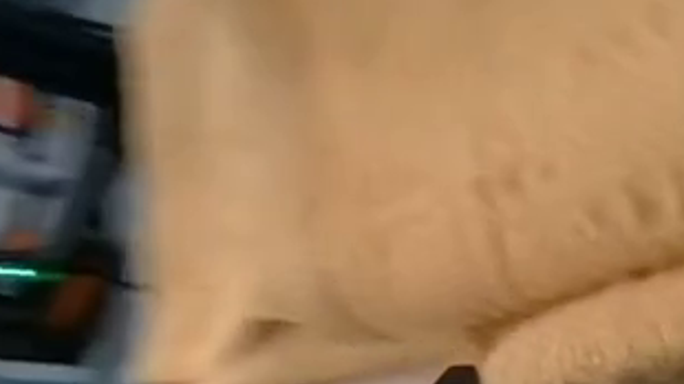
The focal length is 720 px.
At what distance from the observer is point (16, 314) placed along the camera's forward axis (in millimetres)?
587

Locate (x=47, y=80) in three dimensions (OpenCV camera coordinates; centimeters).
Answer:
(-17.5, -6.5, 46.3)

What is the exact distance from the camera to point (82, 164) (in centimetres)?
51.7

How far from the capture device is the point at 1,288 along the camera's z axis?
584mm

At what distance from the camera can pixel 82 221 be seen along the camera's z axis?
21.28 inches

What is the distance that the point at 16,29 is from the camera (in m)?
0.448

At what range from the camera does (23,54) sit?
452 millimetres

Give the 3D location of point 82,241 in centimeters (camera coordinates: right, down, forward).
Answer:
(-19.0, 3.8, 55.4)

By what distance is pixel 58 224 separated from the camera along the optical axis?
54.9cm

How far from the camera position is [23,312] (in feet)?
1.926

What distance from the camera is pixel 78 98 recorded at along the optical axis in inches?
18.70
